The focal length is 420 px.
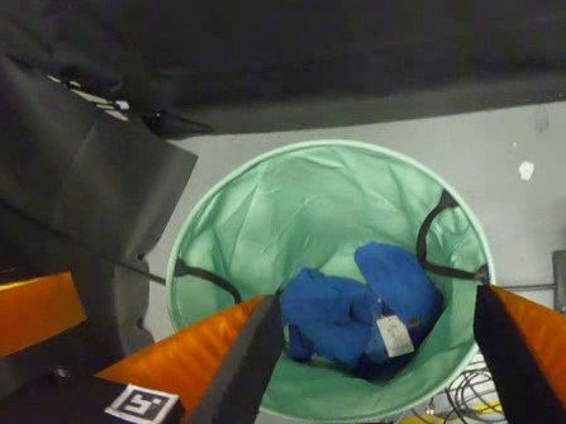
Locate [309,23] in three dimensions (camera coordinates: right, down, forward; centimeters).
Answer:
(4.1, -42.4, 73.2)

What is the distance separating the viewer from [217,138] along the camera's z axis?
124.7cm

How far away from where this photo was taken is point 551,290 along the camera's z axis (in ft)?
2.560

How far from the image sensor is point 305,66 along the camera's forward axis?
2.856 ft

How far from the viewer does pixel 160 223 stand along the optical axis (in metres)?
1.193

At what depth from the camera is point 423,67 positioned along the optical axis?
856 millimetres

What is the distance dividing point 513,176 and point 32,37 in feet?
4.180

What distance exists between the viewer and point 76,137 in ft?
3.018

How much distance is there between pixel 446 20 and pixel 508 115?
450 millimetres

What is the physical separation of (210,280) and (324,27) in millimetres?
587

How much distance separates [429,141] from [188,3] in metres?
0.752

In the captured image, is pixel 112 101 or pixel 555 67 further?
pixel 112 101

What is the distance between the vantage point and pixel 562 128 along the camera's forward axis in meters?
0.908

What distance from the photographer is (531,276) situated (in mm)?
823

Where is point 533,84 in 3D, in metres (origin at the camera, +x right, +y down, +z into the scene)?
(0.658, -0.365, 0.872)

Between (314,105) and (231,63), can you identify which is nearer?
(231,63)

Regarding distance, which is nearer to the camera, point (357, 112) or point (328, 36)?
point (328, 36)
